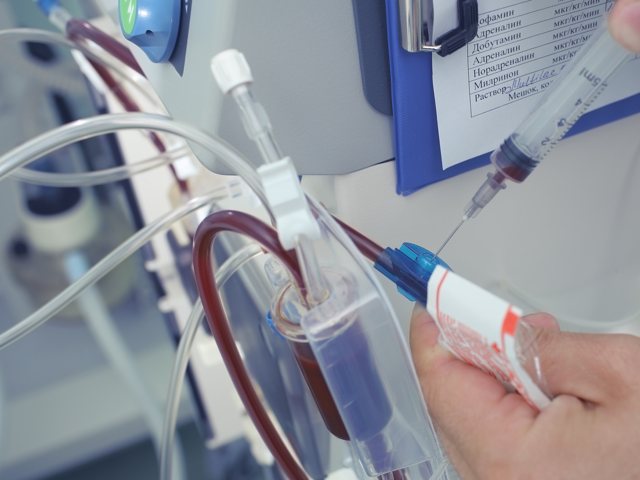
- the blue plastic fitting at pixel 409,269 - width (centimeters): 1.9
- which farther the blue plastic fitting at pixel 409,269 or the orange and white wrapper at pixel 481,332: blue plastic fitting
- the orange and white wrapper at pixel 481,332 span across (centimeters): 2.6
